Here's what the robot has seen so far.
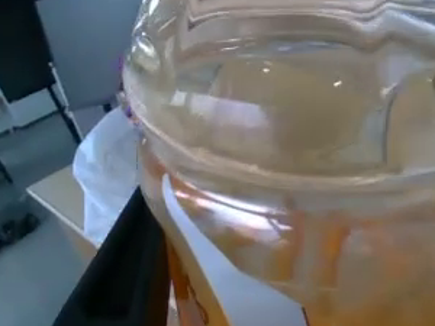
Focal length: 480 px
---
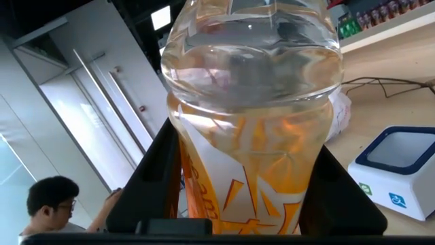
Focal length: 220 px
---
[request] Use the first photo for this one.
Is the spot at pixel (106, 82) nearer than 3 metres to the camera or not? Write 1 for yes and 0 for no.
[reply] 1
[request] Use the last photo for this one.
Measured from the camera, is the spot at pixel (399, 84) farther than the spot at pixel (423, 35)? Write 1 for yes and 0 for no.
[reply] 1
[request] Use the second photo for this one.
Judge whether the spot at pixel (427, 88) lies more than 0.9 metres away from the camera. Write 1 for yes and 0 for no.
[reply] 0
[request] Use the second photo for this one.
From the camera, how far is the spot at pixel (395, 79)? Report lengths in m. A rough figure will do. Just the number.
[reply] 0.63
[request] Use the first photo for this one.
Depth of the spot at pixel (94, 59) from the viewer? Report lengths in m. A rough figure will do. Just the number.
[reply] 1.20
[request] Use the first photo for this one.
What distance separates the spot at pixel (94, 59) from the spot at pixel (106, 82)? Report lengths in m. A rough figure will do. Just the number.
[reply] 0.06
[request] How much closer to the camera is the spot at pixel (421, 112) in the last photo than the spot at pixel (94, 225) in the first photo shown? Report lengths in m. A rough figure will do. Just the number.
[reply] 0.23
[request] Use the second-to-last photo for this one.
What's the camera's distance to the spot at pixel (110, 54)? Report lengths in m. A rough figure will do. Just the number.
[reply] 1.15
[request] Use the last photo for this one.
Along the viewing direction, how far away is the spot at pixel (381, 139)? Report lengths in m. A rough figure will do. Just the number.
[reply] 0.35
